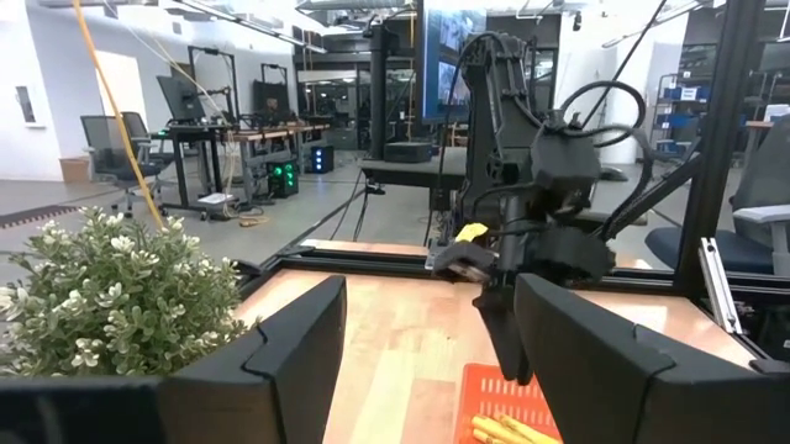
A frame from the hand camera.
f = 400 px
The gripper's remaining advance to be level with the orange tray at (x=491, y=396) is 21.4 cm.
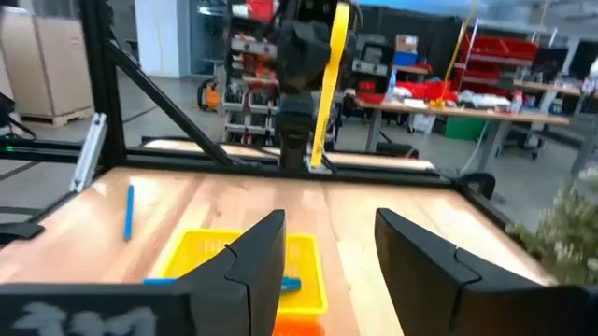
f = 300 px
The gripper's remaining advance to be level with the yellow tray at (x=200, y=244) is 19.5 cm.
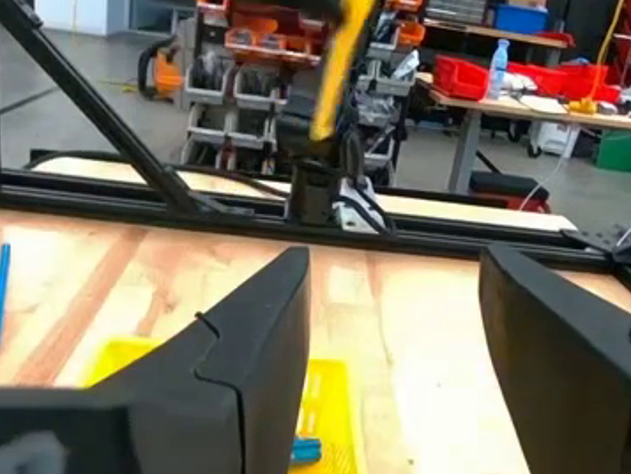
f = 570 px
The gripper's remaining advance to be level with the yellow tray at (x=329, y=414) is 17.8 cm.
